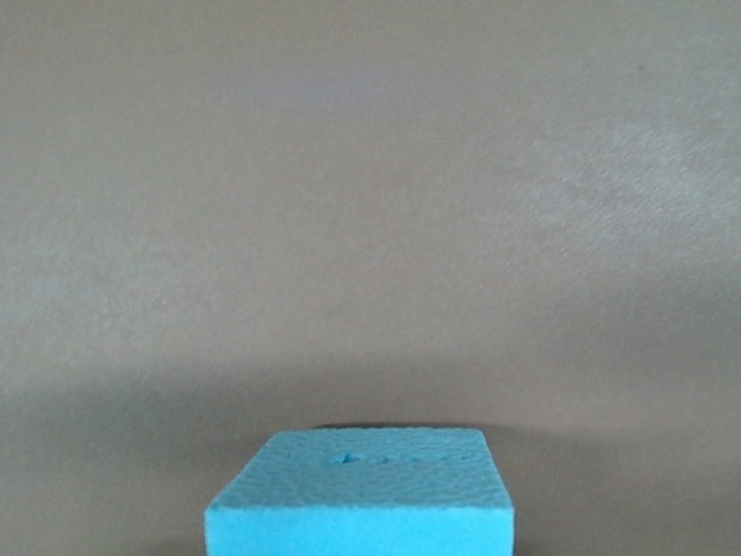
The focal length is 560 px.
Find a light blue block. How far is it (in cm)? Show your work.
Pixel: (377, 523)
Edge pixels: (205, 523), (513, 527)
Size in pixels = √((513 - 205)² + (527 - 523)²) = 308 px
True size ≈ 5.7 cm
Depth = focal length · true size / size in pixels = 560 · 5.7 / 308 = 10.4 cm
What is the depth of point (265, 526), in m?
0.10
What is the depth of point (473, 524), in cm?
10.3
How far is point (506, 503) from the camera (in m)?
0.11
